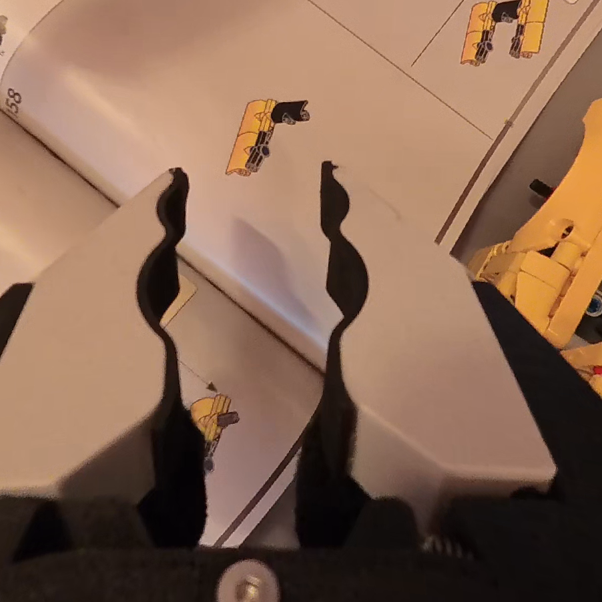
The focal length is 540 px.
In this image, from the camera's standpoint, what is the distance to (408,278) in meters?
0.097

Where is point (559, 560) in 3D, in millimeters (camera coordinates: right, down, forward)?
(26, 26, 63)

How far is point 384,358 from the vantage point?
0.082 metres

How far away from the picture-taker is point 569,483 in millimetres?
70

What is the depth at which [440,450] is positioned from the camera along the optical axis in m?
0.072

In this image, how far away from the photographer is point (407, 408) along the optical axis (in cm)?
7.6

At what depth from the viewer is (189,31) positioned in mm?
192

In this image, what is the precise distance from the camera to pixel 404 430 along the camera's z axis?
73 mm

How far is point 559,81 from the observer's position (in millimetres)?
234

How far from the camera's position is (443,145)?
0.218 m
